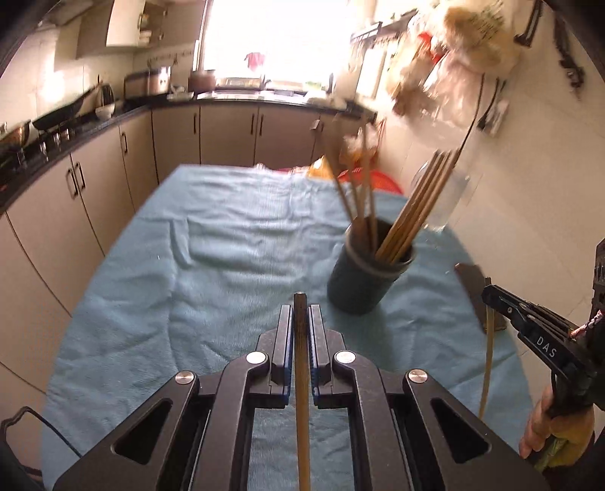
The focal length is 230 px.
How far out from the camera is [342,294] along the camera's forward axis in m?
0.274

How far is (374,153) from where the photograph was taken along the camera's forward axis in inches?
46.93

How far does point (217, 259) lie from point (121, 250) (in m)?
0.163

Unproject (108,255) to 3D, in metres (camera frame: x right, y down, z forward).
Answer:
(-0.297, 0.007, 0.269)

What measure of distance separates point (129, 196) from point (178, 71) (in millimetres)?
1162

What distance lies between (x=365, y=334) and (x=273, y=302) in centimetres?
12.0

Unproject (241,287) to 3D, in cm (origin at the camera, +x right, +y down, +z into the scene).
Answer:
(-7.6, 4.6, 28.7)

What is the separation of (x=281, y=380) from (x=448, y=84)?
82.5 centimetres

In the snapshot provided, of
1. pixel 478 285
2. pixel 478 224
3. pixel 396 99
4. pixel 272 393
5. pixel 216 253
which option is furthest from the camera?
pixel 396 99

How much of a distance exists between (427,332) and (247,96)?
153.4 centimetres

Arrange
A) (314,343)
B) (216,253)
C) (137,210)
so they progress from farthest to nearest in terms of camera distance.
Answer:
(137,210) > (216,253) > (314,343)

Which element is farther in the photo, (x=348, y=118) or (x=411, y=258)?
(x=348, y=118)

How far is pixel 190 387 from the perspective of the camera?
56 mm

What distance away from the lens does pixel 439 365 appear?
0.242 m

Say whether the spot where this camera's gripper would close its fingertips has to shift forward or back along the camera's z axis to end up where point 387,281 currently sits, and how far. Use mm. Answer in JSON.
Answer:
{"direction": "forward", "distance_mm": 109}

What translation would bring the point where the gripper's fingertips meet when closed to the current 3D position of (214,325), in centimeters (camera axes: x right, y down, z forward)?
(-9.7, 4.9, 11.0)

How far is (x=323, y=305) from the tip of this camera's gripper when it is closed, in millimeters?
167

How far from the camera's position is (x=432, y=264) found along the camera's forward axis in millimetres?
395

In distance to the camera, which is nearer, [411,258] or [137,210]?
[411,258]

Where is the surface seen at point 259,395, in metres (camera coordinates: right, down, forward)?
(-0.013, 0.045, 0.062)

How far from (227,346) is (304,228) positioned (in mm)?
240

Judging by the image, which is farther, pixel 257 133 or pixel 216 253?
pixel 257 133

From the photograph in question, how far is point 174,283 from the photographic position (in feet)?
0.879

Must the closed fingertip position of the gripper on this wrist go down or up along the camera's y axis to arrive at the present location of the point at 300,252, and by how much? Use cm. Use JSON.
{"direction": "up", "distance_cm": 3.3}

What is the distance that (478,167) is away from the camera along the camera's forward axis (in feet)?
1.671

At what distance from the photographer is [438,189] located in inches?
8.93

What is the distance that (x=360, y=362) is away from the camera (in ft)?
0.234
